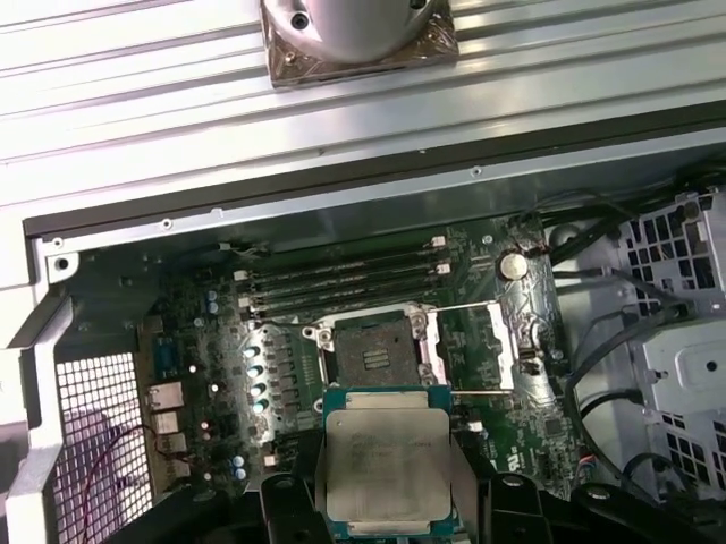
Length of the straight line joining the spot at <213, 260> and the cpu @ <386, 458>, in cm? 22.4 cm
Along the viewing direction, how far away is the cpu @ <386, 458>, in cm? 15.4 cm
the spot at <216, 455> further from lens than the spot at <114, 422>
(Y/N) Y
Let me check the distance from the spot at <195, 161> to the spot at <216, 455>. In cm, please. 23.5 cm
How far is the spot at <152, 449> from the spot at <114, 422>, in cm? 4.7 cm
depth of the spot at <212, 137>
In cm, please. 37.7 cm
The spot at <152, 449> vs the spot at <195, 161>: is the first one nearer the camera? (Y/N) Y
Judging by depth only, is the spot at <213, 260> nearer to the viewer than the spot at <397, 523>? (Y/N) N
